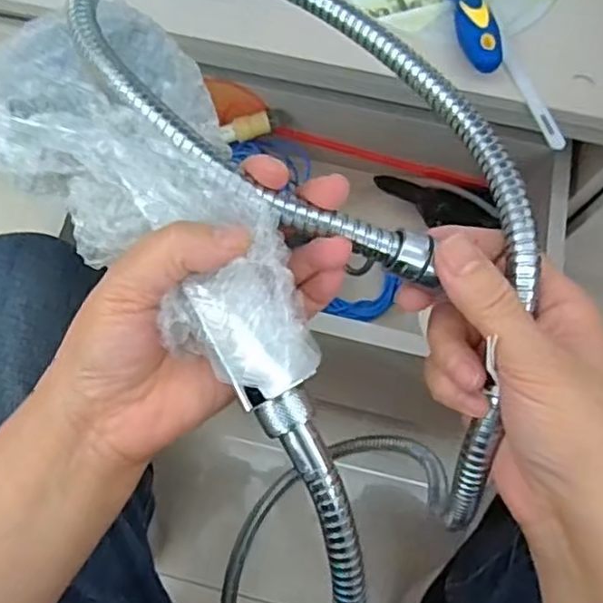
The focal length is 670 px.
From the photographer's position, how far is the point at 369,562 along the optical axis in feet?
2.580

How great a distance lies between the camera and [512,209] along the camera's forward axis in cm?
28.8

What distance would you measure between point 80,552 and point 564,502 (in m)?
0.191

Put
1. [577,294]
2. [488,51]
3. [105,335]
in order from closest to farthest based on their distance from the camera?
1. [105,335]
2. [577,294]
3. [488,51]

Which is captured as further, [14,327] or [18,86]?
[14,327]

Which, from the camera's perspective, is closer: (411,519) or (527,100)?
(527,100)

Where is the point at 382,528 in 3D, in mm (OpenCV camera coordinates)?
(90, 258, 788)

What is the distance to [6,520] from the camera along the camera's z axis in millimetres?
255

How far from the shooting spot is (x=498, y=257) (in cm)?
29.2

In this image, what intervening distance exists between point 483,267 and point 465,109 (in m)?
0.091

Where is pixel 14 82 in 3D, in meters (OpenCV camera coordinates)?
(-0.122, -0.094, 0.271)

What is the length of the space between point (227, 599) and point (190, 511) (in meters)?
0.253

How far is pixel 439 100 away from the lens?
31.7cm

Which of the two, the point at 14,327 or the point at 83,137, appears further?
the point at 14,327

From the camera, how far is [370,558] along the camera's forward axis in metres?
0.789

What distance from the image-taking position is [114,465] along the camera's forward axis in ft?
0.878

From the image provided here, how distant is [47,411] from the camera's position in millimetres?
264

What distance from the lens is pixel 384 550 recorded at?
784mm

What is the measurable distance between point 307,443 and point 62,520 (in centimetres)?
10.4

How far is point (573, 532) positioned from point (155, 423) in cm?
16.1

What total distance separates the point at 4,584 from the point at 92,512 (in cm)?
4.2

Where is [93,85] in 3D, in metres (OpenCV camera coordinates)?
(-0.089, -0.092, 0.274)

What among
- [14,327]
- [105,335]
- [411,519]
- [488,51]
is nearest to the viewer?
[105,335]
